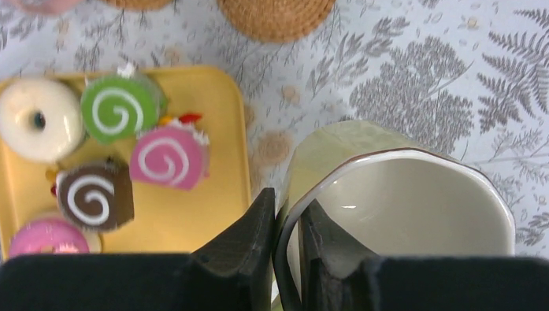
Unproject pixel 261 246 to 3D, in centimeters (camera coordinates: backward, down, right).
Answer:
(-8.6, 2.3, -0.3)

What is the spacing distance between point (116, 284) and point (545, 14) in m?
0.393

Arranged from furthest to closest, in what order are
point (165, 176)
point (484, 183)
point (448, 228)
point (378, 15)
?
point (378, 15), point (165, 176), point (448, 228), point (484, 183)

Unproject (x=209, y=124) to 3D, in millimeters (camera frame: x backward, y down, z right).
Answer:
(-303, -28, -57)

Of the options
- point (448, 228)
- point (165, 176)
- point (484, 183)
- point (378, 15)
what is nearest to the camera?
point (484, 183)

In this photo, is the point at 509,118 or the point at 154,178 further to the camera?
the point at 509,118

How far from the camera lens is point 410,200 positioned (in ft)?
0.557

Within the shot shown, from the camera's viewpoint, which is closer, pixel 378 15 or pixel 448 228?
pixel 448 228

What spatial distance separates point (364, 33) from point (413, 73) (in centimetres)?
5.7

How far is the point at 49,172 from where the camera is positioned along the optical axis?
0.306 m

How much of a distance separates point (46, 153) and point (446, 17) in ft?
1.177

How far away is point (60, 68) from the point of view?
30.3cm

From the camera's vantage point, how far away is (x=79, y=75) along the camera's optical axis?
28.9 cm

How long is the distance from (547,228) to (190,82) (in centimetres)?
36.2

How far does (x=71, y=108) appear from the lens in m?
0.277

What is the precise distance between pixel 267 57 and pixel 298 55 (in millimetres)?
28

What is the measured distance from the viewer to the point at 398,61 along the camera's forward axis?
0.299 metres

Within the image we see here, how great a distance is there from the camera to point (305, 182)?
12.5 cm

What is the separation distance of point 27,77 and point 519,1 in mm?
440

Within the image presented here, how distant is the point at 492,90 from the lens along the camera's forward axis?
0.986 feet

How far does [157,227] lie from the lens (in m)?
0.314

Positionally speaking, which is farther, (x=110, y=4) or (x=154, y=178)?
(x=110, y=4)

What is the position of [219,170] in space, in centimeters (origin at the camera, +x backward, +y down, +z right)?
(-30.8, 1.3, -4.9)
